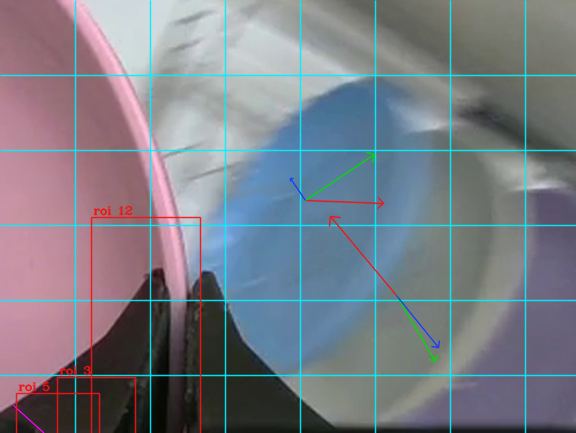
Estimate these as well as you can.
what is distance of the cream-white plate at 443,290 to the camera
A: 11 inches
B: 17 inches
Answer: B
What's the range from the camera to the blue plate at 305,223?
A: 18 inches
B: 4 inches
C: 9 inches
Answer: A
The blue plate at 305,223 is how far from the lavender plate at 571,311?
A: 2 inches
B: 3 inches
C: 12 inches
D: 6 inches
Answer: D
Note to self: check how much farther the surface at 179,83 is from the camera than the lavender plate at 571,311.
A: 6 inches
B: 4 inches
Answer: B
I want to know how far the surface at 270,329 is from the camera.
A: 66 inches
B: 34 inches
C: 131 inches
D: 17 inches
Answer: D
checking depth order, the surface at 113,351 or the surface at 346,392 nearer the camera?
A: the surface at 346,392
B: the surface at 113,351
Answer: B
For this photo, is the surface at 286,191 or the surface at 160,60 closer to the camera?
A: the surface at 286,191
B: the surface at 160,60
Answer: A
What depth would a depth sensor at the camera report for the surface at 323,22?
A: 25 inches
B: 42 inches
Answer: A
